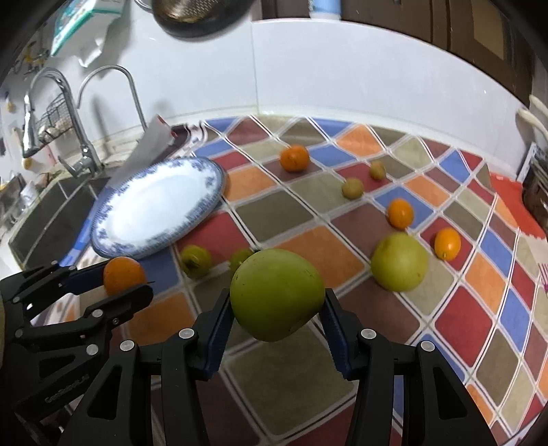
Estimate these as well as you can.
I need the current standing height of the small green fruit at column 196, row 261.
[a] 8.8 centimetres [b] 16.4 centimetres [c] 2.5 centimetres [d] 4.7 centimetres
c
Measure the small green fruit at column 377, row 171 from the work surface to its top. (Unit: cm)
2.3 centimetres
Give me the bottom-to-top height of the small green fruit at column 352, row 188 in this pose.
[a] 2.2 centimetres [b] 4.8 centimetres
a
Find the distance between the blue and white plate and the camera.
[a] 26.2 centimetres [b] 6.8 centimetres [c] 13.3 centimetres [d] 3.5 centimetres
a
